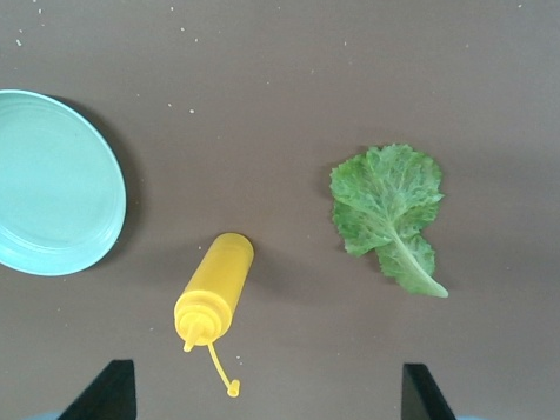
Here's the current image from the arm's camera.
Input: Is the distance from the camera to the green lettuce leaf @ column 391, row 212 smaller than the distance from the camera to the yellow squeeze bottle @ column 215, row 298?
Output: Nope
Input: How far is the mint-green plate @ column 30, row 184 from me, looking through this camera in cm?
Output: Roughly 50.0cm.
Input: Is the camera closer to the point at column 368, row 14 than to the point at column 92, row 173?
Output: Yep
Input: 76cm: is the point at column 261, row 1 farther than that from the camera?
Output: Nope
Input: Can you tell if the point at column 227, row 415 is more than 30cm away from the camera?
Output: Yep
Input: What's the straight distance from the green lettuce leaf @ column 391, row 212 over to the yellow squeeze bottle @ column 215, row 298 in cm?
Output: I'd say 19.3cm.
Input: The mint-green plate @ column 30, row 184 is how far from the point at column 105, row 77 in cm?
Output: Roughly 14.7cm.
